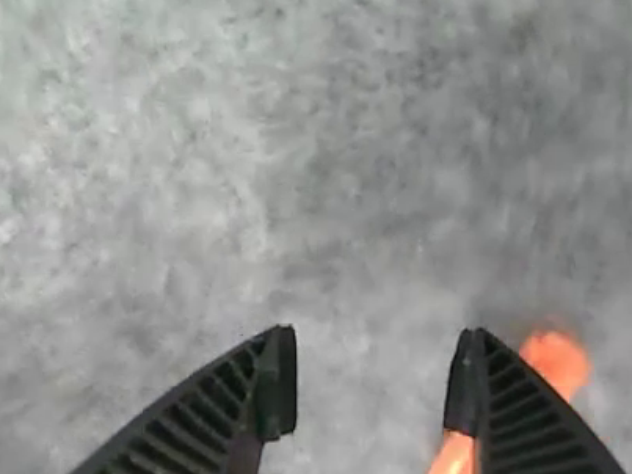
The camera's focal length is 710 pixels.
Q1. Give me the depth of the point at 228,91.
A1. roughly 14.8 cm

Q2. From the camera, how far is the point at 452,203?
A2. roughly 13.9 cm

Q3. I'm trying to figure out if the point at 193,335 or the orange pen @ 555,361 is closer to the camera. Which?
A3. the orange pen @ 555,361

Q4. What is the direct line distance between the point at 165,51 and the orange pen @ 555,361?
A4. roughly 10.1 cm

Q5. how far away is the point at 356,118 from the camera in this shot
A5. roughly 14.2 cm

